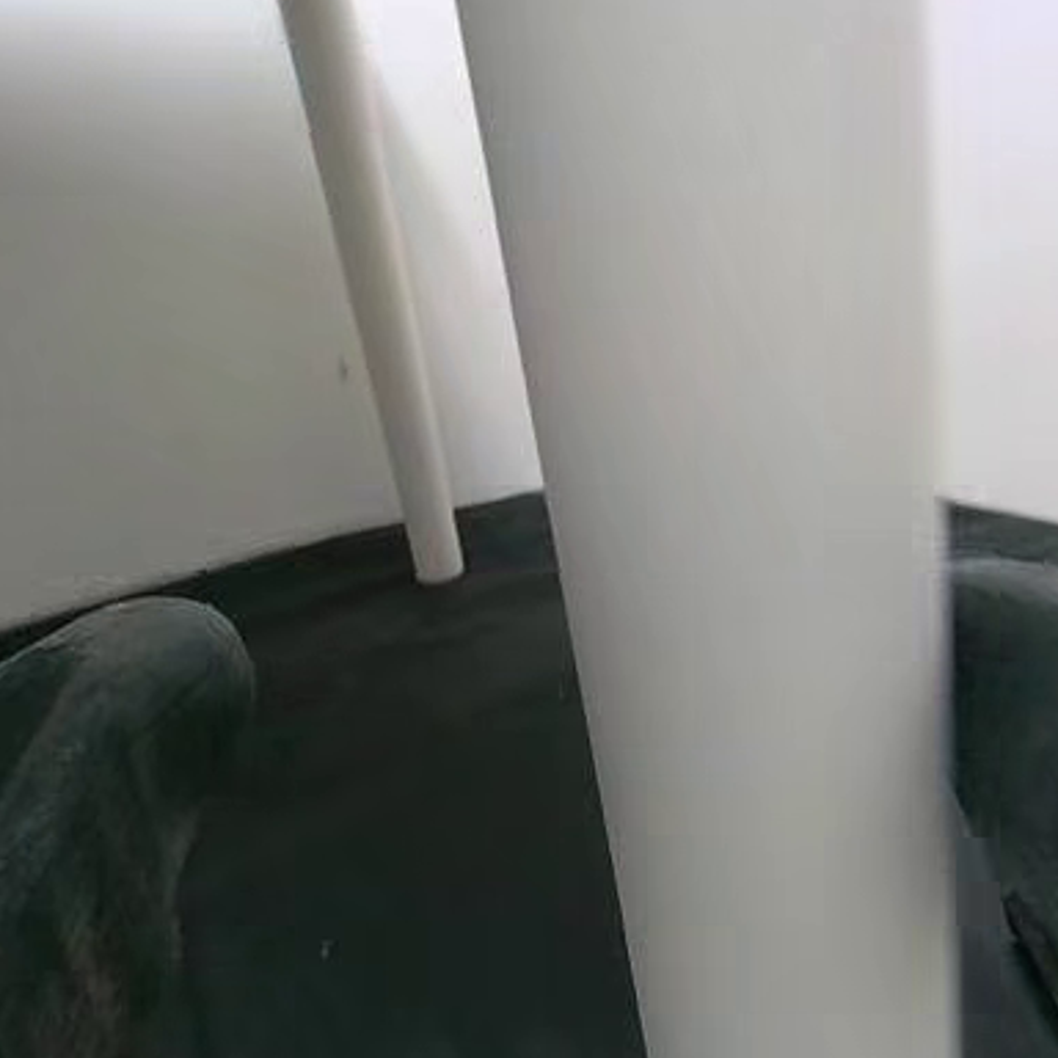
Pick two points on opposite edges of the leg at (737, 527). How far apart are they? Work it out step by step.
Actual span ≈ 3.1 cm
Opposite edges: (556, 533), (944, 521)
Span in the image = √((944 − 556)² + (533 − 521)²) = 388 px
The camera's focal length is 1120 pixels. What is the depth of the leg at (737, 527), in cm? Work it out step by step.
Distance from the camera = focal length × actual span / span in the image = 1120 × 3.1 / 388 = 8.9 cm
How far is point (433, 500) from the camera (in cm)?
62.4
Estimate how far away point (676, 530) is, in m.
0.08
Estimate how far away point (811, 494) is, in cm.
8.5
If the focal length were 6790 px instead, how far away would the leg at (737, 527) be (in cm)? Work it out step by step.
Distance from the camera = focal length × actual span / span in the image = 6790 × 3.1 / 388 = 54.2 cm
